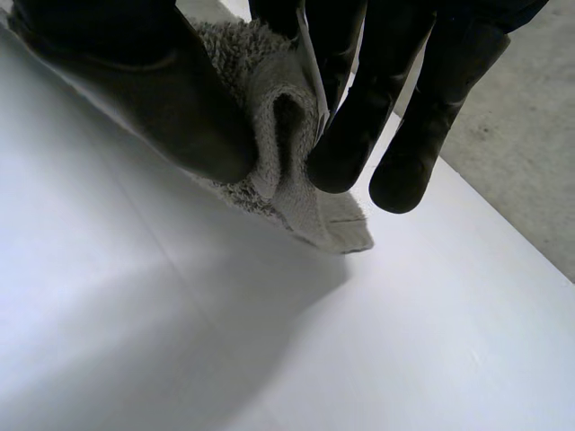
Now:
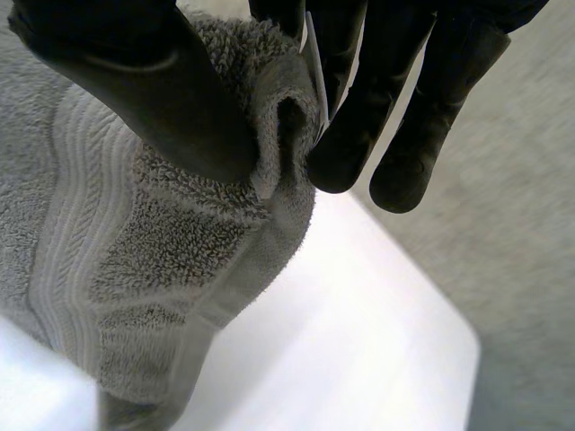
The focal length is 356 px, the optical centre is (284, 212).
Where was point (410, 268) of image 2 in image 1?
[565, 282]
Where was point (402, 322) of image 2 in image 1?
out of view
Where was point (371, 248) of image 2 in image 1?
[512, 252]
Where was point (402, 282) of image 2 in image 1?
[563, 300]
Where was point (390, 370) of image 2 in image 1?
out of view
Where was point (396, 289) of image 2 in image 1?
[562, 309]
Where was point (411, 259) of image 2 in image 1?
[560, 270]
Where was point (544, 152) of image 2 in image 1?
out of view
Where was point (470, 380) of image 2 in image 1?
out of view
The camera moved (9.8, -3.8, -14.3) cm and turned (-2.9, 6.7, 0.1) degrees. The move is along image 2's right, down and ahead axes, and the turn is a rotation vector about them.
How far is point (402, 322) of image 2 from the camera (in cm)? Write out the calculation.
Match in image 1: out of view, so can't triangulate
Depth ≈ 57.5 cm
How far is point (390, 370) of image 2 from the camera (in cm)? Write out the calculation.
Match in image 1: out of view, so can't triangulate
Depth ≈ 49.1 cm
